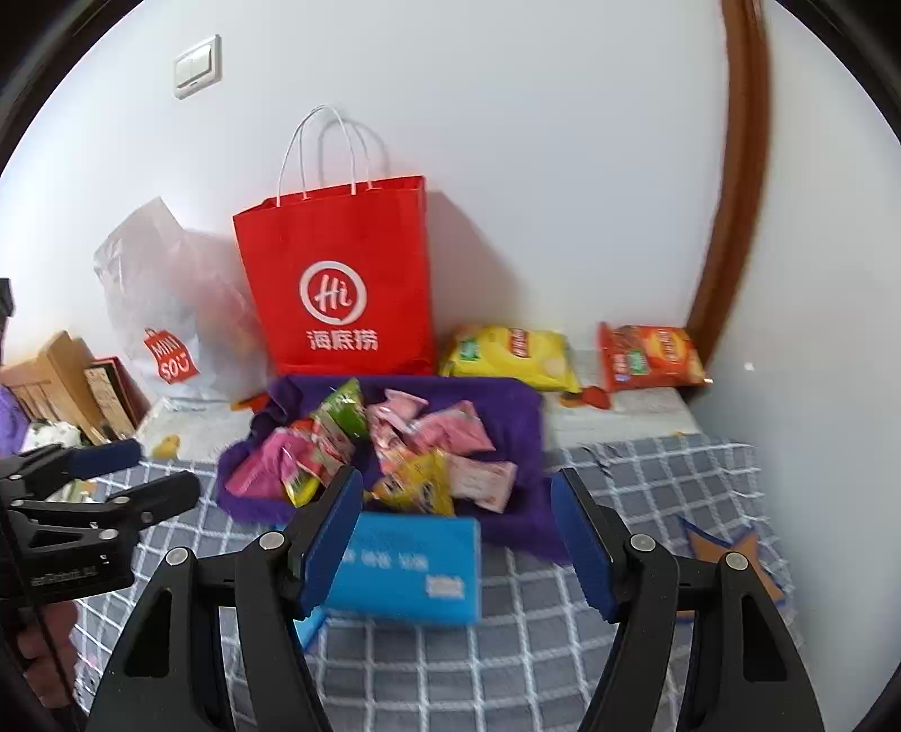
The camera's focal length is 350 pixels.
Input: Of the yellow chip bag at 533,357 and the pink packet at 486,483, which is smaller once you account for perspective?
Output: the pink packet
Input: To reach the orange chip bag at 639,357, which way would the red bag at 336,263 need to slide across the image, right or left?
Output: right
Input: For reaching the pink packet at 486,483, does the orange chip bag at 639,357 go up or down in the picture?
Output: down
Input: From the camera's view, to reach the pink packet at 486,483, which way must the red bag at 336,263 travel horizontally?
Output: right
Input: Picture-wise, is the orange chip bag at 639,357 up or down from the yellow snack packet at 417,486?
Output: up
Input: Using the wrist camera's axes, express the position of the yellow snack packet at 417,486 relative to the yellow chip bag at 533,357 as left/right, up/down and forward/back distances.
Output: 0.141 metres to the left, then 0.129 metres down, then 0.173 metres back
